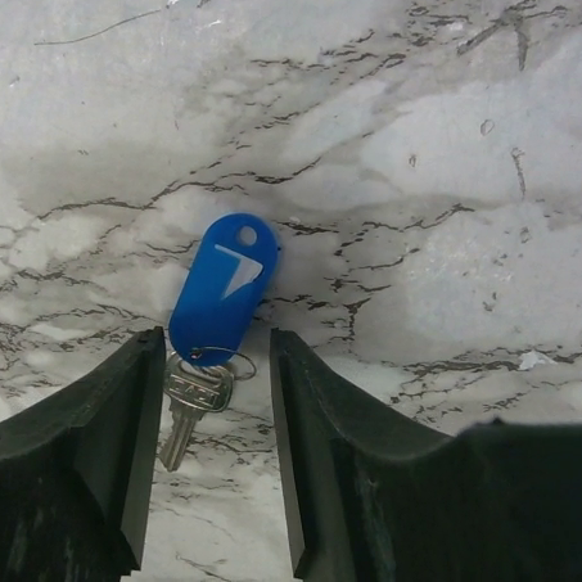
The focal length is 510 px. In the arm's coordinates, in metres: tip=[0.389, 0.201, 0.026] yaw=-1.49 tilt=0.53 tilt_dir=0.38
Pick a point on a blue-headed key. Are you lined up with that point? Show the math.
Blue-headed key: pixel (238, 253)
Where the gripper would land: (216, 341)
Gap right in the picture ≈ 0.006 m
Gap up in the picture ≈ 0.027 m
Picture right, in the arm's axes = (cos(yaw), sin(yaw)) = (cos(-1.49), sin(-1.49)) = (0.081, -0.997)
Picture up, in the arm's axes = (-sin(yaw), cos(yaw)) = (0.997, 0.081)
Move = gap right · picture right + gap up · picture up = 0.006 · (0.081, -0.997) + 0.027 · (0.997, 0.081) = (0.027, -0.004) m
Goal = tip + move = (0.389, 0.201) + (0.027, -0.004) = (0.416, 0.197) m
Length of the move = √(0.027² + (-0.004)²) = 0.027 m
Lined up (within 0.02 m)? 0.027 ≥ 0.02, so no
